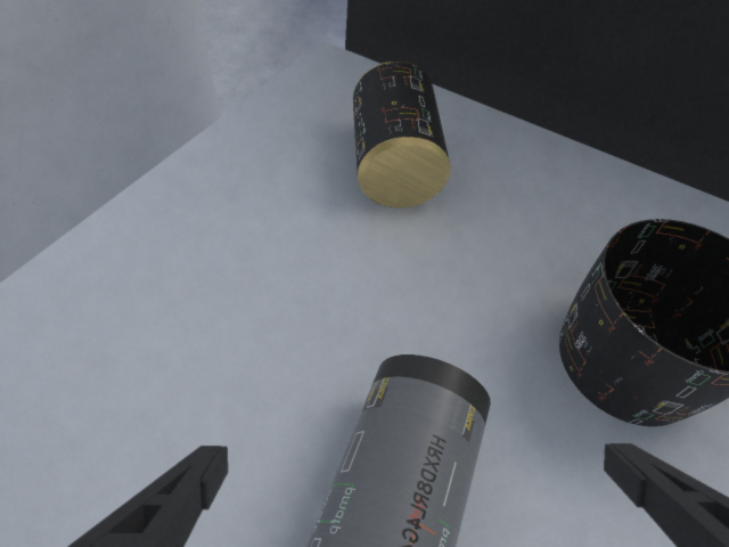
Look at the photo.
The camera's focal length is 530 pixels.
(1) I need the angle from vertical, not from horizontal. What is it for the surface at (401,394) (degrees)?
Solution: 63 deg.
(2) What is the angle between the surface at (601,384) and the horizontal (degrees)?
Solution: 84 deg.
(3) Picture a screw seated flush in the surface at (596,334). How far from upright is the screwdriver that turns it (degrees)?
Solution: 88 deg.
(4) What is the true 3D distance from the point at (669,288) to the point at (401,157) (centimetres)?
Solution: 22 centimeters.
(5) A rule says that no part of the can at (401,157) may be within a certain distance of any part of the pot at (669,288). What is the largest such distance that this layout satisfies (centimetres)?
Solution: 13 centimeters.
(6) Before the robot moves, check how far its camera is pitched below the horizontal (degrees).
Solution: 52 deg.
